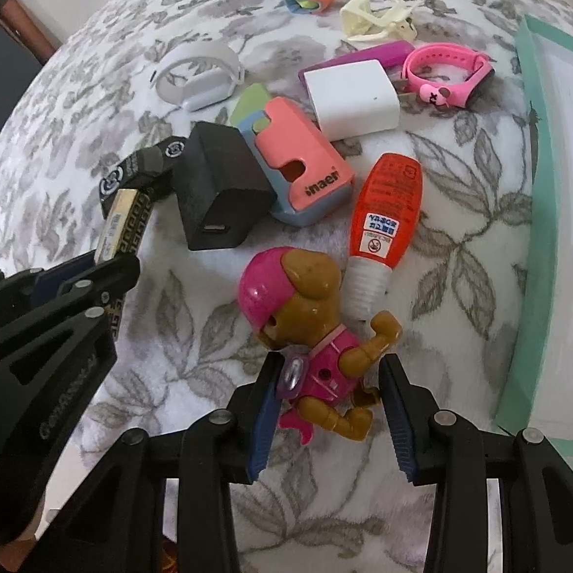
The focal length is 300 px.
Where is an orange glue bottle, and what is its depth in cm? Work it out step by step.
Location: (387, 209)
Edge pixels: (351, 229), (409, 244)
Size in the image = sqrt((409 - 351)^2 + (244 - 229)^2) = 60 px
Actual size ≈ 2.6 cm
Distance = focal length * actual size / size in the image = 300 * 2.6 / 60 = 13.0 cm
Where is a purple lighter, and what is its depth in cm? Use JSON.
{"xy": [390, 54], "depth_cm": 15.2}
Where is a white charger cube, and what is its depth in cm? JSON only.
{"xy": [354, 100], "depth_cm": 12.8}
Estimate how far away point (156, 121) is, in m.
0.175
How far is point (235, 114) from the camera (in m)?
0.153
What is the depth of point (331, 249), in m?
0.143
